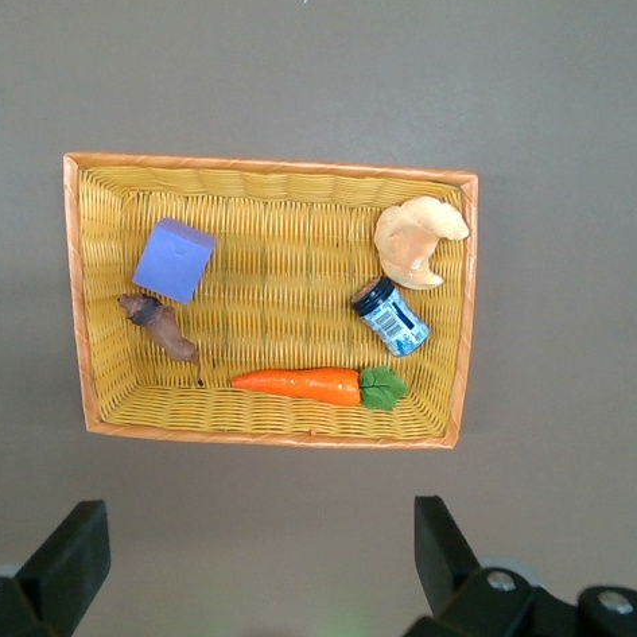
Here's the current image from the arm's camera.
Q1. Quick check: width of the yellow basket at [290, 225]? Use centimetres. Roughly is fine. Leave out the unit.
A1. 39

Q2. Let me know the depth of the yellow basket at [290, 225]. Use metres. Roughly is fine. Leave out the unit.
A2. 0.56

